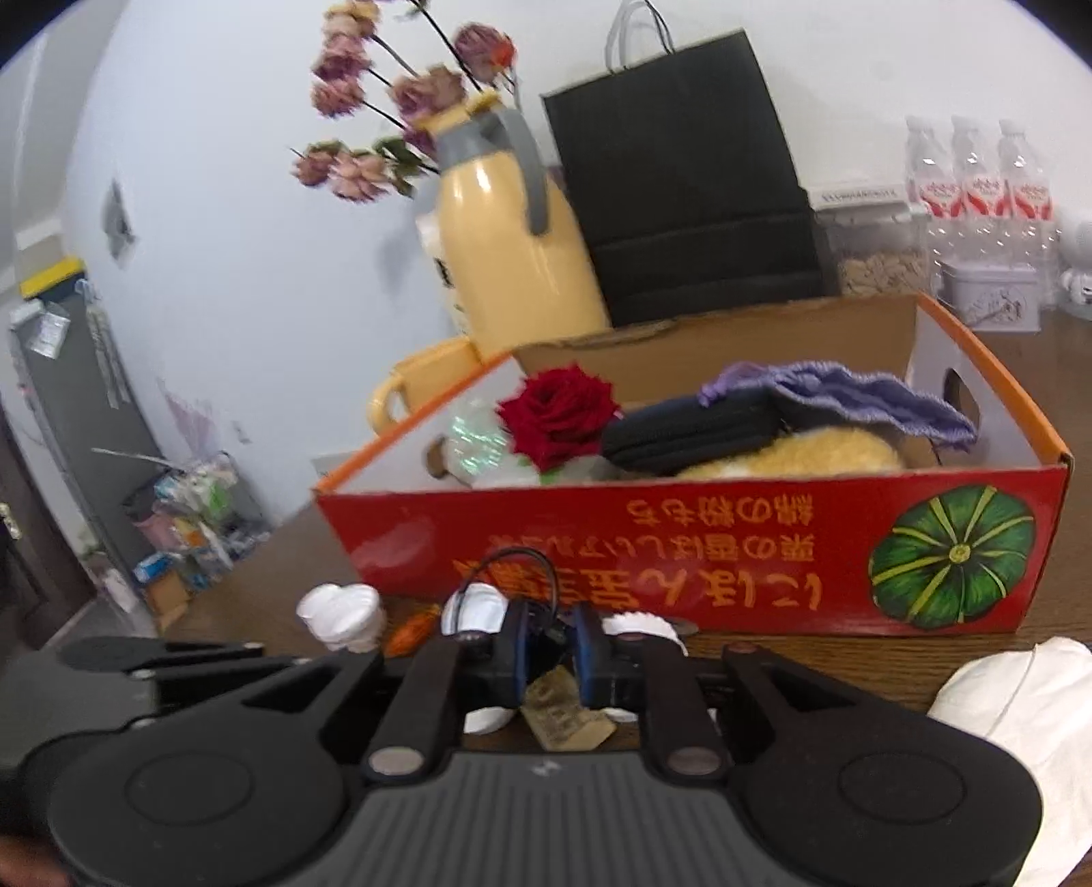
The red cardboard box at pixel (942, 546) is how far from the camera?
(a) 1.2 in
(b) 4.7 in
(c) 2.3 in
b
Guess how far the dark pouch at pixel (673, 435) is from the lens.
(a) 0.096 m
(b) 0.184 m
b
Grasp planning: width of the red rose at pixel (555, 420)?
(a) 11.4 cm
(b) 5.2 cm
b
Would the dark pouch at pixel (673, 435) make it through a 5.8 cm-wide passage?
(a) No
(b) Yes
b
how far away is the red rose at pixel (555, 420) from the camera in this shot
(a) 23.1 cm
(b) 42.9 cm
a
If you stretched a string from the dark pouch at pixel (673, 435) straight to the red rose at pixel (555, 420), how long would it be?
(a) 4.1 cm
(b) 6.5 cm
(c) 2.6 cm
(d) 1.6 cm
b
